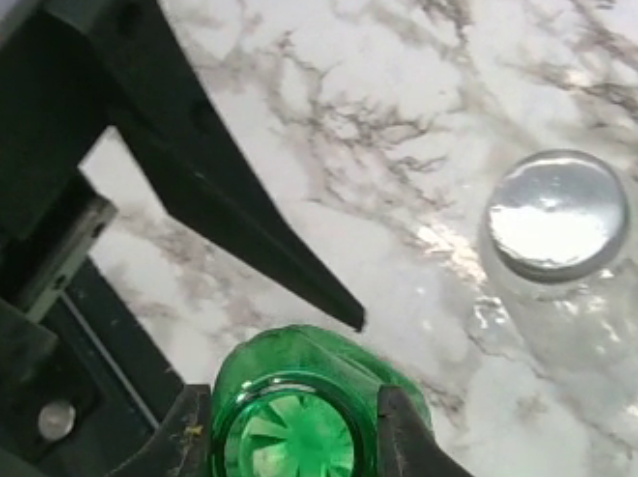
Input: Figure out whether the spot at x=611, y=33 or the spot at x=248, y=250 is nearer the camera. Answer in a sentence.
Output: Out of the spot at x=248, y=250 and the spot at x=611, y=33, closest to the camera is the spot at x=248, y=250.
Input: From where this photo was taken, how far away is the spot at x=321, y=114 (cm)? Answer in a sentence.
Output: Looking through the camera, the spot at x=321, y=114 is about 52.6 cm away.
Input: How far back from the lens is the spot at x=343, y=165 (cm)? Answer in a sentence.
Output: The depth of the spot at x=343, y=165 is 50.2 cm.
Input: Estimate depth: the spot at x=95, y=252. Give it in cm. Answer in a sentence.
Output: The spot at x=95, y=252 sits 56.6 cm from the camera.
Input: Guess how far the spot at x=551, y=126 is from the lens. Give it in cm. Answer in a sentence.
Output: The camera's distance to the spot at x=551, y=126 comes out to 45.0 cm.
Input: How much distance separates the camera from the spot at x=304, y=223 (cm)? Answer in a sentence.
Output: The camera's distance to the spot at x=304, y=223 comes out to 49.7 cm.
